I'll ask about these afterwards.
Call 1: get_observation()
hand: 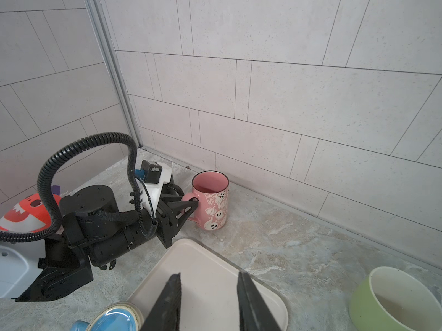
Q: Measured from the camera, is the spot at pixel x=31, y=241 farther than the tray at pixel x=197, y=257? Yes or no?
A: No
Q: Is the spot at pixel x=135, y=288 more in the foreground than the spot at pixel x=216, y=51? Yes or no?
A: Yes
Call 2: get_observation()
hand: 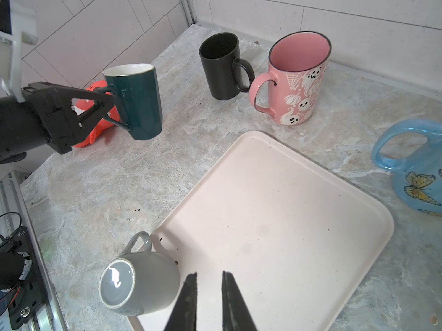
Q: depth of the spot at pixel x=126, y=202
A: 38.9 centimeters
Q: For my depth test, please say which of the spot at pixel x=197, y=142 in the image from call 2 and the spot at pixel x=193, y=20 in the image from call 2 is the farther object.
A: The spot at pixel x=193, y=20 in the image from call 2
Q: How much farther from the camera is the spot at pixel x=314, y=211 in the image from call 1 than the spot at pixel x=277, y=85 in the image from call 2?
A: 20.9 centimeters
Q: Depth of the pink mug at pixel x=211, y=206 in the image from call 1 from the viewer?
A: 41.3 centimeters
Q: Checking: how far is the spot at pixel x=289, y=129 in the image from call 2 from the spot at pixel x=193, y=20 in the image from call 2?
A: 56.5 centimeters
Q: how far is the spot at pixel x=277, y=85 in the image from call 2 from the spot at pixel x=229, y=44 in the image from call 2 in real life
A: 17.3 centimeters
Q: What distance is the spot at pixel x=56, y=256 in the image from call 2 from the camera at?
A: 36.4 centimeters
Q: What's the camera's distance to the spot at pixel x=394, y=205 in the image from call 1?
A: 42.1 centimeters
